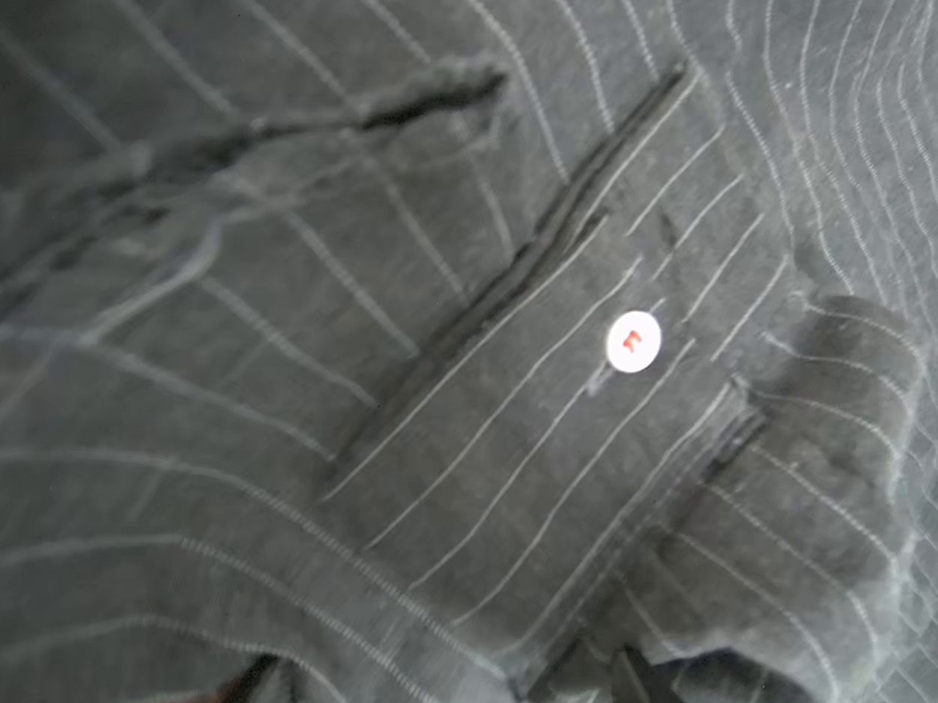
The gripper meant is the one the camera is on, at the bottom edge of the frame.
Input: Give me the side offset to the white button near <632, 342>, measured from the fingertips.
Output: Just about 0.039 m right.
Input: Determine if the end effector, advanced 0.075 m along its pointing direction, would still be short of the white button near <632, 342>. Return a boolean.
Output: False
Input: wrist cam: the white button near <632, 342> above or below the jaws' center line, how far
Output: Nudge it 0.049 m up.
